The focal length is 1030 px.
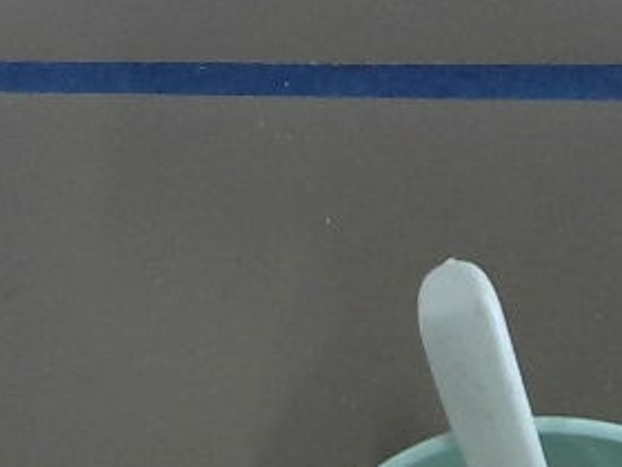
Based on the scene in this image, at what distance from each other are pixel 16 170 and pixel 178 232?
0.06m

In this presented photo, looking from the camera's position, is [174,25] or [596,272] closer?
[596,272]

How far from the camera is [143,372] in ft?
0.99

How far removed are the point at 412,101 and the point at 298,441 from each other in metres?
0.10

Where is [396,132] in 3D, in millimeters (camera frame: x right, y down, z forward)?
(24, -28, 281)

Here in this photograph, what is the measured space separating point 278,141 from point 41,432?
110mm

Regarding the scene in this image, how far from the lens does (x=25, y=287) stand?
31.9 centimetres

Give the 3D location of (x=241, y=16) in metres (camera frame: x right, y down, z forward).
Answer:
(-0.020, -0.063, 0.300)

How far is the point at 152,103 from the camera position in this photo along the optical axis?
309 mm

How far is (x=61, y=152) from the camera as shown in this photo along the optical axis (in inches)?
12.53

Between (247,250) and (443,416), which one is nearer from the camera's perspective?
(443,416)

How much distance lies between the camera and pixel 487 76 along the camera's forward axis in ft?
0.89

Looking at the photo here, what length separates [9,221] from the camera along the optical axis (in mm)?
323

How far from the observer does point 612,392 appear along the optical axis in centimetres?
25.7

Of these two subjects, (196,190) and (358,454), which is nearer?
(358,454)

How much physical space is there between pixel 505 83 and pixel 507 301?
2.29 inches

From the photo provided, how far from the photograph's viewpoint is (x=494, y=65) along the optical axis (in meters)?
0.27

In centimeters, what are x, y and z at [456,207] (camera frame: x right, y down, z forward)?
(3.9, -0.7, 27.4)

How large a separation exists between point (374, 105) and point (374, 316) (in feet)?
0.19

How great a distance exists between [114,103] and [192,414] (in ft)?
0.31

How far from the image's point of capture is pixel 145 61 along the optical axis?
310 millimetres
